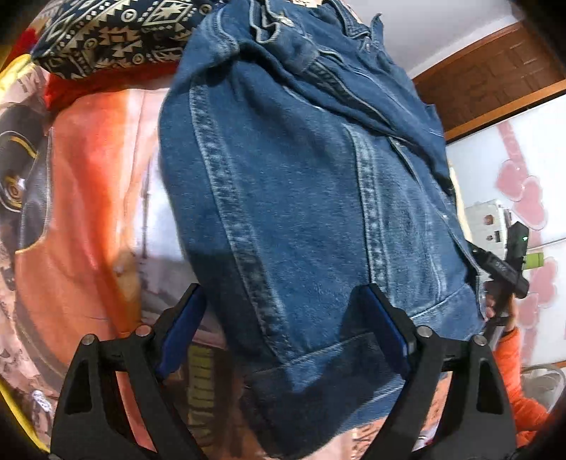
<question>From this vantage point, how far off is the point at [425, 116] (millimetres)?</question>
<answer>332 millimeters.</answer>
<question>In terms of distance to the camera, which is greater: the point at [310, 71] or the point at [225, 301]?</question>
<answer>The point at [310, 71].</answer>
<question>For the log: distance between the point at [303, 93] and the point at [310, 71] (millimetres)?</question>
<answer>27 millimeters.</answer>
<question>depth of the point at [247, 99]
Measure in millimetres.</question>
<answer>120 millimeters.</answer>
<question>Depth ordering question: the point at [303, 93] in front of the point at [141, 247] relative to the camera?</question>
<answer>No.</answer>
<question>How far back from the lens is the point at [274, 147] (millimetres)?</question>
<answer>121 millimeters.</answer>
